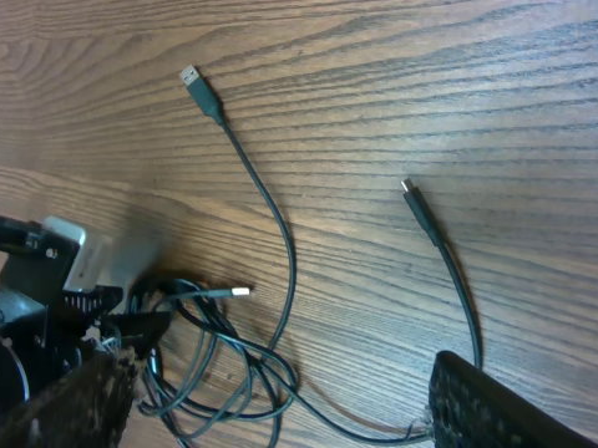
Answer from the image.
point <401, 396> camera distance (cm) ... 26
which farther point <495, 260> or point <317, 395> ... point <317, 395>
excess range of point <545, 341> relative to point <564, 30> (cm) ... 3
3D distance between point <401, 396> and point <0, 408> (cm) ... 24
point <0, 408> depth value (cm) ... 22
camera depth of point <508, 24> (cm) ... 20
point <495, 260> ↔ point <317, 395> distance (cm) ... 16
